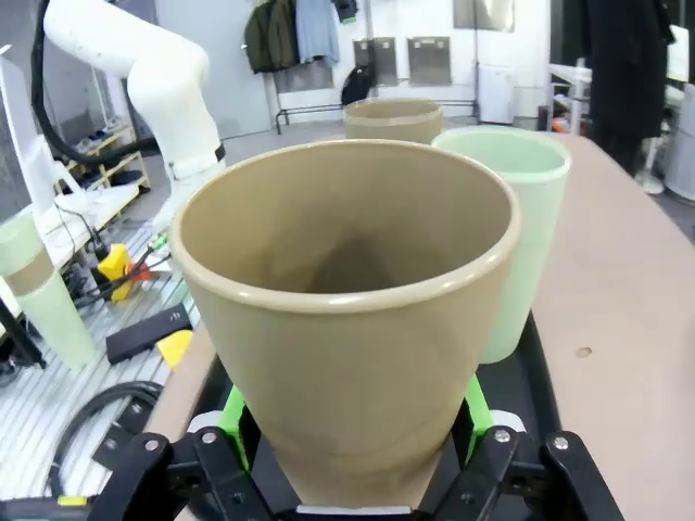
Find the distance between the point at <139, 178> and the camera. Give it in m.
2.96 meters, roughly.
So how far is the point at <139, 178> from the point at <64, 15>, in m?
Best guess: 2.89 meters.
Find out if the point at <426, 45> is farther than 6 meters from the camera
No.
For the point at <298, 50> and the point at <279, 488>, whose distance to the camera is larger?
Farther: the point at <298, 50>
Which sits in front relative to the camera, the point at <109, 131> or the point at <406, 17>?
The point at <109, 131>, by the look of it.
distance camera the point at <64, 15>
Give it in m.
Its depth is about 0.42 meters.
